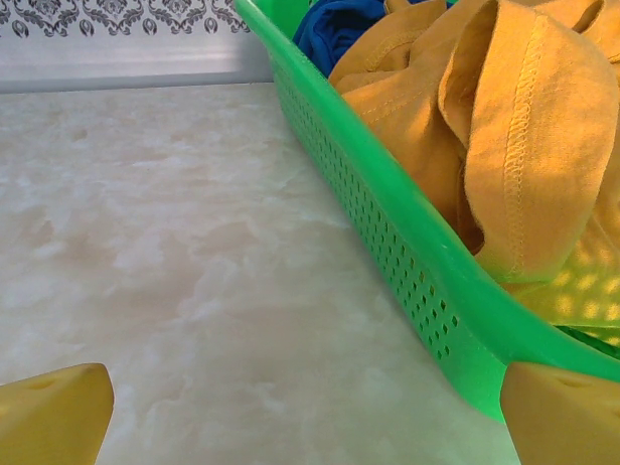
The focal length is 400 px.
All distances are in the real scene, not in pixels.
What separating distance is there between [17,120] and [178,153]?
0.503 ft

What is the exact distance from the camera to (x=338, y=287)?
0.723ft

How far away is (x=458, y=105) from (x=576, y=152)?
0.047 m

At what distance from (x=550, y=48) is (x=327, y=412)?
6.64 inches

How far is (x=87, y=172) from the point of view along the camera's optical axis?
0.285 m

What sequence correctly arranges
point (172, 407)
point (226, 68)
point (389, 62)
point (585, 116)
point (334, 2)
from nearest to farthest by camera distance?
point (585, 116) → point (172, 407) → point (389, 62) → point (334, 2) → point (226, 68)

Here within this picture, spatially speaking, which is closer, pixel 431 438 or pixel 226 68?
pixel 431 438

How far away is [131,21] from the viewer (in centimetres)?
38.4

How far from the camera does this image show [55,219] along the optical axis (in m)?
0.249

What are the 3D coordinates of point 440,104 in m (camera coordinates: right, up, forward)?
(0.055, 0.054, 0.166)

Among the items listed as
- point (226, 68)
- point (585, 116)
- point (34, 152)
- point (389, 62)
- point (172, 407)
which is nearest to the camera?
point (585, 116)

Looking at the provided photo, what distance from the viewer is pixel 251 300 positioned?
8.31 inches

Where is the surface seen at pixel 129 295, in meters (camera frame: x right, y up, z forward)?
(-0.097, -0.034, 0.210)

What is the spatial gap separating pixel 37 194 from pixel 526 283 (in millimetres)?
294

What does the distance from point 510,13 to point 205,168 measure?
0.216 metres

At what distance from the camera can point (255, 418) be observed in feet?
0.551

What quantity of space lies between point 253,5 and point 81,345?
0.228 m

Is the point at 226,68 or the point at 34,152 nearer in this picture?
the point at 34,152

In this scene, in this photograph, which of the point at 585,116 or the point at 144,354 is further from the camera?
the point at 144,354

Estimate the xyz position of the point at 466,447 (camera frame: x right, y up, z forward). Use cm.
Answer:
(6.5, -8.9, 16.3)

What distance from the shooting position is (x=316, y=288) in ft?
0.719

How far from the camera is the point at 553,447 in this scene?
0.260 feet

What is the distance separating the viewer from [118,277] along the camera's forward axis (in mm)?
218
